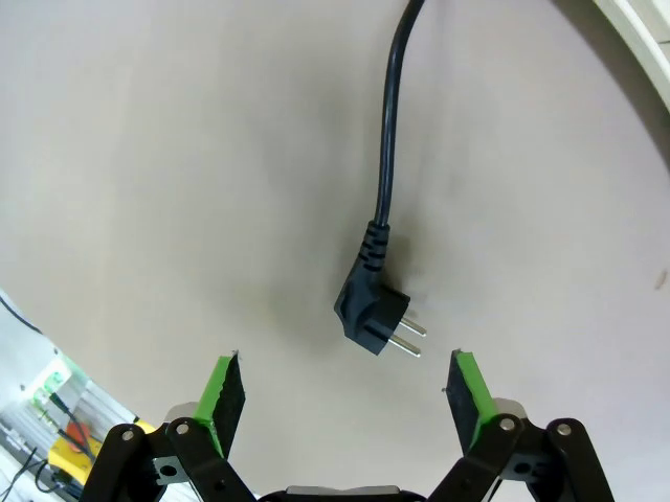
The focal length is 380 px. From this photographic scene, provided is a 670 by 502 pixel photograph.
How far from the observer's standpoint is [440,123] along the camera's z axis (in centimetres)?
18.1

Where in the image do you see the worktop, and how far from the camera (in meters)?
[158, 157], 0.193 meters

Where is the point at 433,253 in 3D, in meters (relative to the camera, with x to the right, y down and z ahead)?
(0.054, -0.003, 0.205)

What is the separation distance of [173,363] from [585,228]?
283mm

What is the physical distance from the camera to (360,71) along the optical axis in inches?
6.86

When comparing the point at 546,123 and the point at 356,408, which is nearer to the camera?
the point at 546,123

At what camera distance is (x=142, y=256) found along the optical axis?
0.21 metres

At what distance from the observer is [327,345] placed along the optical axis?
228 mm

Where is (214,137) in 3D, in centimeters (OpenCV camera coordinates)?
(-6.5, -6.5, 18.9)

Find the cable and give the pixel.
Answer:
[387,157]

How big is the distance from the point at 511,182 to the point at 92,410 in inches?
23.89

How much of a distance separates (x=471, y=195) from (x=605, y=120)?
0.326 feet

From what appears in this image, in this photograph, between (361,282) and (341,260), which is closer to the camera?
(361,282)

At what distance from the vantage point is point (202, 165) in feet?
0.64

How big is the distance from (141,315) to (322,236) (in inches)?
5.27

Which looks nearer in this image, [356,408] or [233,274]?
[233,274]

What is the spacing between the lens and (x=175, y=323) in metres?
0.23

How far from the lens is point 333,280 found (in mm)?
213

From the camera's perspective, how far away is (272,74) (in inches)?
6.95
